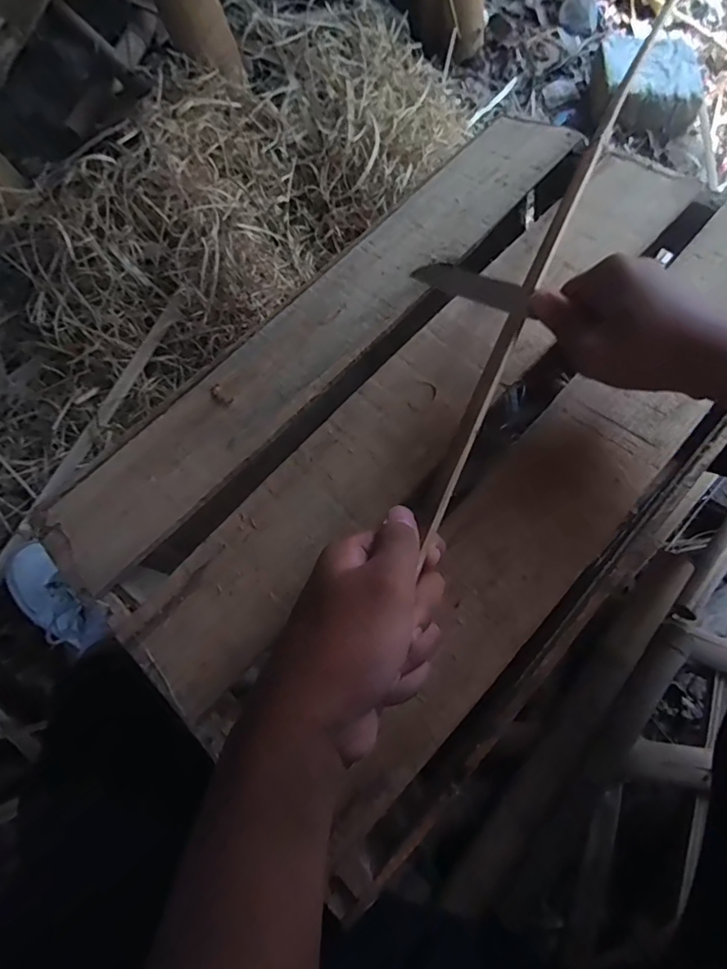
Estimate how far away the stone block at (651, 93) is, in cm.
104.0
